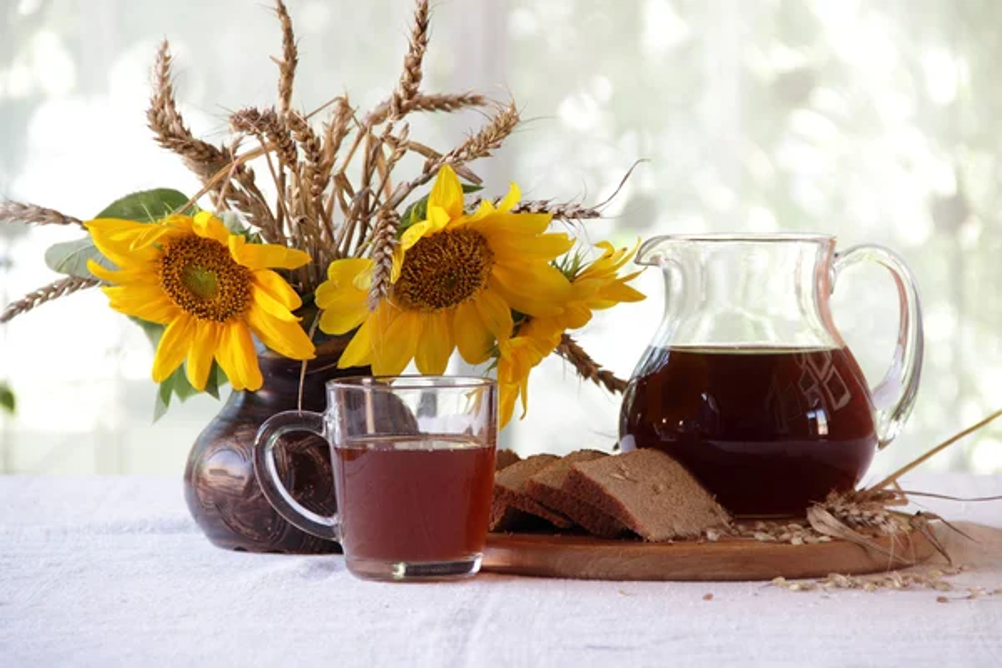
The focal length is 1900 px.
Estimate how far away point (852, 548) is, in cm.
125.8
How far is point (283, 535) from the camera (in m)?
1.332
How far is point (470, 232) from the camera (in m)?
1.266
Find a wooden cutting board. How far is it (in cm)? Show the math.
Pixel: (693, 558)
Opposite edges: (486, 558), (927, 558)
Apparent size = 927 − 486 = 441 px
Physical size ≈ 28.8 cm
Depth = focal length × physical size ÷ apparent size = 1900 × 28.8 ÷ 441 = 124.1 cm
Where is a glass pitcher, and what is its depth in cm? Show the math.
Pixel: (767, 368)
Opposite edges: (690, 237), (834, 488)
Apparent size = √((834 − 690)² + (488 − 237)²) = 289 px
Physical size ≈ 20.9 cm
Depth = focal length × physical size ÷ apparent size = 1900 × 20.9 ÷ 289 = 137.4 cm
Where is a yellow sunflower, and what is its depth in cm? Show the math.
Pixel: (450, 286)
Opposite edges: (329, 333), (566, 236)
Apparent size = √((566 − 329)² + (333 − 236)²) = 256 px
Physical size ≈ 17.3 cm
Depth = focal length × physical size ÷ apparent size = 1900 × 17.3 ÷ 256 = 128.4 cm
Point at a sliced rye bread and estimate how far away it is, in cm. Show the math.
Pixel: (647, 495)
Opposite edges: (571, 470), (727, 520)
Apparent size = √((727 − 571)² + (520 − 470)²) = 164 px
Physical size ≈ 11.1 cm
Depth = focal length × physical size ÷ apparent size = 1900 × 11.1 ÷ 164 = 128.6 cm
